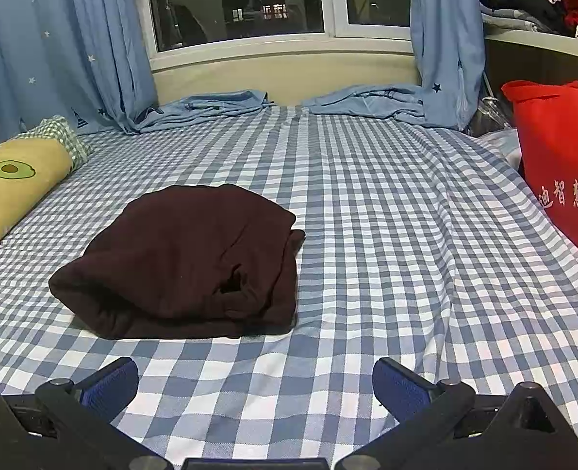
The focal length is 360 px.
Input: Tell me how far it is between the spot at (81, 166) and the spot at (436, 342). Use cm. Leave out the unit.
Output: 112.4
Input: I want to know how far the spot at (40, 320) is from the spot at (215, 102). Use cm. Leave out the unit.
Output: 114.5
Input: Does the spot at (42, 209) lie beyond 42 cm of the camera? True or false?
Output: True
